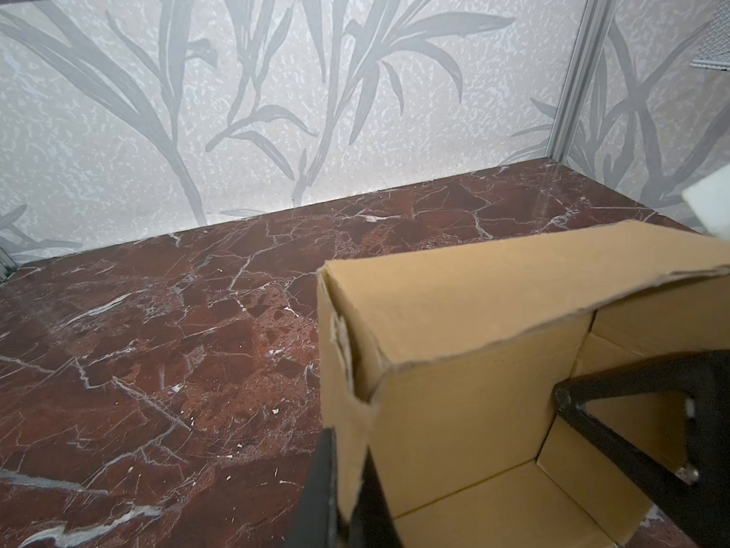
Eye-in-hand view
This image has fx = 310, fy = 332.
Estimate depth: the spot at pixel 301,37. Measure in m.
0.513
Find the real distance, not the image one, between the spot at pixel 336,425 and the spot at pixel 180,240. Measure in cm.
60.3
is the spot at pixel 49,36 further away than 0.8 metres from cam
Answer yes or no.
No.
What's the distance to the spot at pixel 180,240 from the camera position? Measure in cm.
56.7
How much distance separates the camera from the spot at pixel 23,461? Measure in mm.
282
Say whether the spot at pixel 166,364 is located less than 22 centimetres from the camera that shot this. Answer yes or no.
No.
